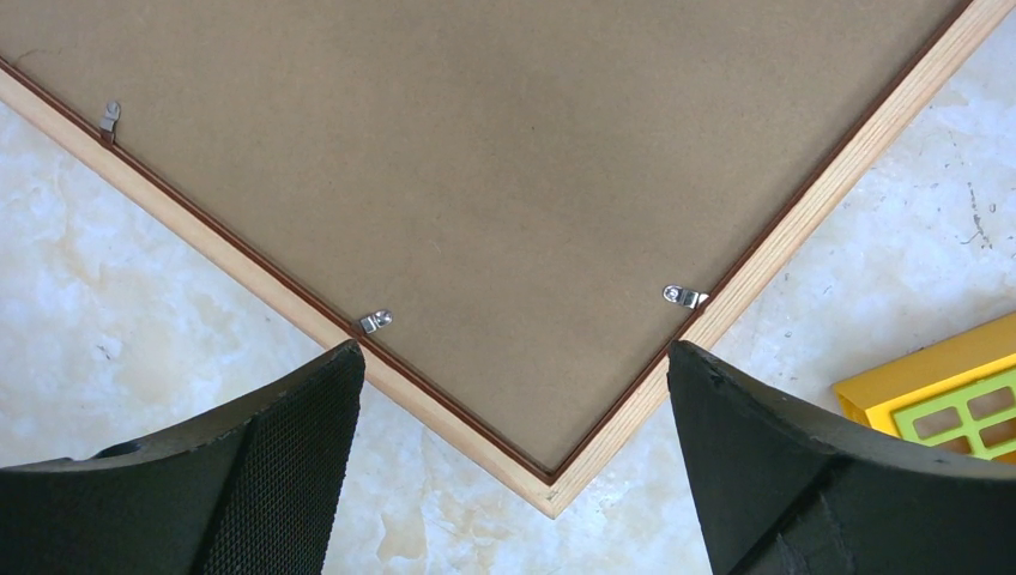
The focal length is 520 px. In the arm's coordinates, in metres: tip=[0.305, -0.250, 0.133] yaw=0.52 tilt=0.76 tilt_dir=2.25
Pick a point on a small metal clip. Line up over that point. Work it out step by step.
Small metal clip: pixel (682, 296)
Spot straight below the gripper: (549, 299)
Gap right in the image ≈ 0.064 m
Gap up in the image ≈ 0.004 m
Image right, in the arm's axes = (cos(yaw), sin(yaw)) = (cos(0.52), sin(0.52)) = (0.868, 0.497)
Image up, in the arm's axes = (-sin(yaw), cos(yaw)) = (-0.497, 0.868)
Move = gap right · image right + gap up · image up = 0.064 · (0.868, 0.497) + 0.004 · (-0.497, 0.868) = (0.054, 0.035) m
Target = tip + move = (0.305, -0.250) + (0.054, 0.035) = (0.359, -0.215) m
Length of the move = √(0.054² + 0.035²) = 0.064 m
Lined up already (within 0.02 m)? 0.064 ≥ 0.02, so no
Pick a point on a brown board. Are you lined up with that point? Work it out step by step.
Brown board: pixel (491, 164)
Spot straight below the gripper: (549, 299)
Gap right in the image ≈ -0.028 m
Gap up in the image ≈ 0.067 m
Image right, in the arm's axes = (cos(yaw), sin(yaw)) = (cos(0.52), sin(0.52)) = (0.868, 0.497)
Image up, in the arm's axes = (-sin(yaw), cos(yaw)) = (-0.497, 0.868)
Move = gap right · image right + gap up · image up = -0.028 · (0.868, 0.497) + 0.067 · (-0.497, 0.868) = (-0.058, 0.044) m
Target = tip + move = (0.305, -0.250) + (-0.058, 0.044) = (0.247, -0.206) m
Length of the move = √((-0.058)² + 0.044²) = 0.073 m
Lined up (within 0.02 m)? 0.073 ≥ 0.02, so no
